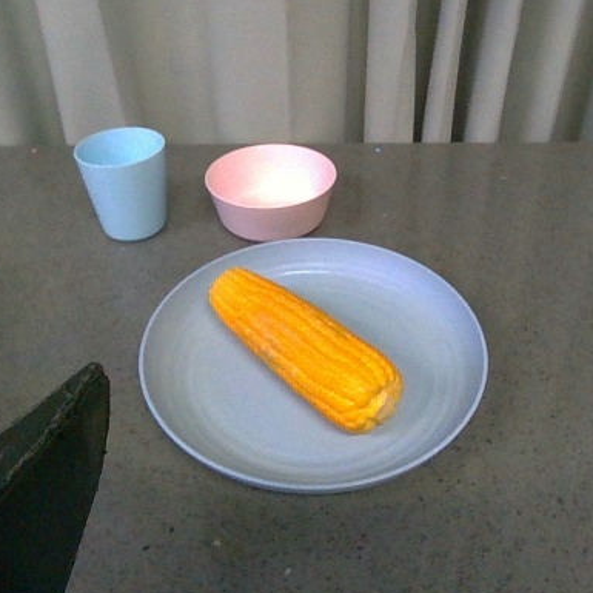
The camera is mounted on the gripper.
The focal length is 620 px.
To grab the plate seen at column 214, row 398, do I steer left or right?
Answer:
Looks like left.
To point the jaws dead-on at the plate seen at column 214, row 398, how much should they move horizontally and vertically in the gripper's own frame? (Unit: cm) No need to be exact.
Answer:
You'd move 7 cm left and 21 cm down.
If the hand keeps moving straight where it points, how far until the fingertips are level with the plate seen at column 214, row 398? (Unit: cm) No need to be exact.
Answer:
Looks like 21 cm.
